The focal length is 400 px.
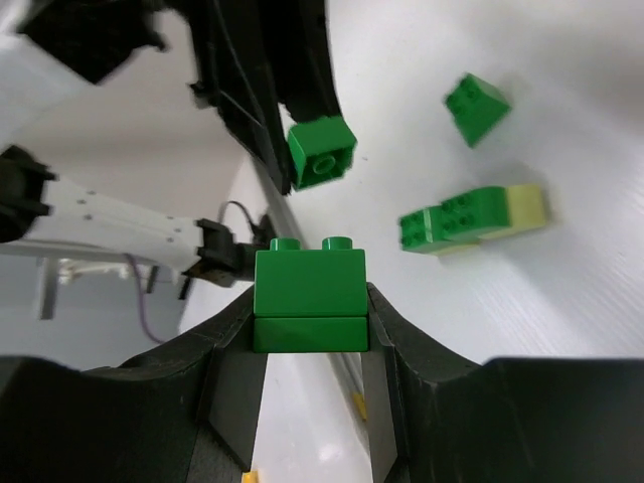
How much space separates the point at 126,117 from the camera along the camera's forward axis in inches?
27.84

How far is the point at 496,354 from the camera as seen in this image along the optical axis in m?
0.314

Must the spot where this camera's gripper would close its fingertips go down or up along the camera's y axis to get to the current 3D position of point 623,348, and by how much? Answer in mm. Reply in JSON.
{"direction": "down", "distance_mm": 49}

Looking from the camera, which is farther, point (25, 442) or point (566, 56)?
point (566, 56)

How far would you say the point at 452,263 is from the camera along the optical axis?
0.362m

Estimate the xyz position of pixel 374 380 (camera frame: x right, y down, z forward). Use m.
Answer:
(0.010, 0.033, 0.091)

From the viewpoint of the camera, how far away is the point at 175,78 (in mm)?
695

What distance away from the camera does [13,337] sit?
2298mm

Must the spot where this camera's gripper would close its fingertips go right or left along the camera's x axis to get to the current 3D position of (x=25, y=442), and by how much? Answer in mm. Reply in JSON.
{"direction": "left", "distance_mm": 21}

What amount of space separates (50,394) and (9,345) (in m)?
2.961

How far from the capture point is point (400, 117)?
44.7 centimetres

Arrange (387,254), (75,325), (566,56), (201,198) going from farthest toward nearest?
1. (75,325)
2. (201,198)
3. (387,254)
4. (566,56)

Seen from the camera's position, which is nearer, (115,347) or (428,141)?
(428,141)

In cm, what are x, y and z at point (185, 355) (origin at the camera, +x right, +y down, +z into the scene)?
(-2.9, 2.3, 7.8)

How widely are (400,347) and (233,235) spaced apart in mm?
569

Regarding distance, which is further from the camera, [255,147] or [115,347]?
[115,347]

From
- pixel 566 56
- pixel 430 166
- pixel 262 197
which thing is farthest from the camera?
pixel 262 197

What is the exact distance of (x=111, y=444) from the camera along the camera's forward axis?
47 mm

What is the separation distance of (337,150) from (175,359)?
0.156 metres

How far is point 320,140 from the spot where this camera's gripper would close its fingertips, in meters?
0.086

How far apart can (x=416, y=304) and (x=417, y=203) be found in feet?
0.337

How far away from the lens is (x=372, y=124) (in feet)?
1.604

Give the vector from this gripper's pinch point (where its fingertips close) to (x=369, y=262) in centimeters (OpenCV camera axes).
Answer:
(5.1, 0.8, 31.3)

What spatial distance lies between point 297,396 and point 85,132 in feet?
1.918

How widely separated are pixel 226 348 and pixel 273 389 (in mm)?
584

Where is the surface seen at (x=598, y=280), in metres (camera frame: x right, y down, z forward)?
(0.178, 0.028, 0.260)

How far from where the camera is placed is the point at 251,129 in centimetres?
22.3
